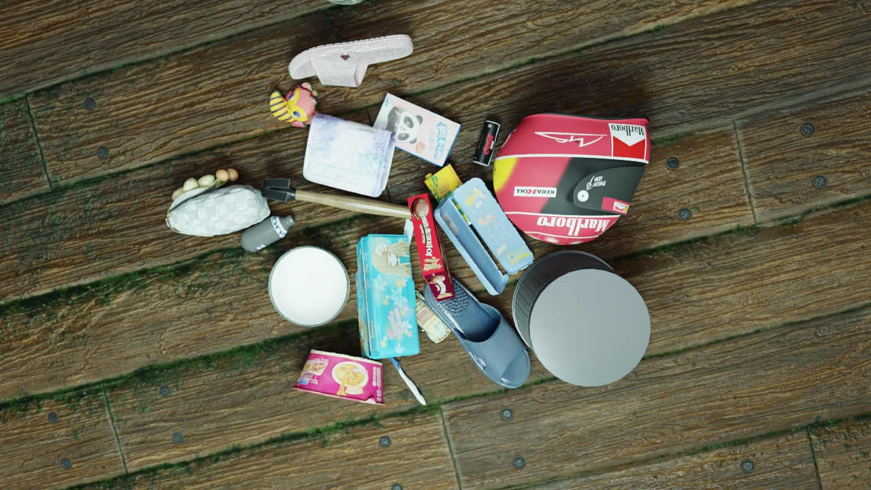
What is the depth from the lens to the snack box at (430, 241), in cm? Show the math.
Opposite edges: (415, 195), (443, 301)
Real size across the line of sight ≈ 19.7 cm
Size in the image = √((443 − 415)² + (301 − 195)²) = 110 px
Focal length ≈ 620 px
Depth = focal length × real size ÷ size in the image = 620 × 19.7 ÷ 110 = 111.0 cm
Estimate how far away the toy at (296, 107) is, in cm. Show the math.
Opposite edges: (269, 104), (316, 104)
Real size across the line of sight ≈ 9.0 cm
Size in the image = 316 − 269 = 47 px
Depth = focal length × real size ÷ size in the image = 620 × 9.0 ÷ 47 = 118.7 cm
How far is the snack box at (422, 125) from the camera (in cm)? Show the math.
Opposite edges: (378, 113), (452, 146)
Real size across the line of sight ≈ 15.4 cm
Size in the image = √((452 − 378)² + (146 − 113)²) = 81 px
Depth = focal length × real size ÷ size in the image = 620 × 15.4 ÷ 81 = 117.9 cm
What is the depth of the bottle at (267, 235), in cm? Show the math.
Opposite edges: (241, 245), (293, 218)
Real size across the line of sight ≈ 11.4 cm
Size in the image = √((293 − 241)² + (245 − 218)²) = 59 px
Depth = focal length × real size ÷ size in the image = 620 × 11.4 ÷ 59 = 119.8 cm
